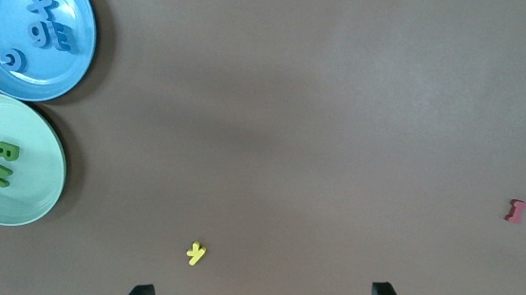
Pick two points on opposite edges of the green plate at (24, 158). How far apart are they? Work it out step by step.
True size ≈ 17.9 cm
Edge pixels: (24, 104), (24, 223)
Apparent size = 223 − 104 = 119 px
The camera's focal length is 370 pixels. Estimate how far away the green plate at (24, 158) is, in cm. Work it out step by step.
Depth = focal length × true size / apparent size = 370 × 17.9 / 119 = 55.7 cm
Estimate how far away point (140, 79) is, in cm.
51.0
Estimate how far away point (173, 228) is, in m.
0.554
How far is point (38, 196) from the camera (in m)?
0.553
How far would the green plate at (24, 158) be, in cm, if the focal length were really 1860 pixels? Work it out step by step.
Depth = focal length × true size / apparent size = 1860 × 17.9 / 119 = 279.8 cm
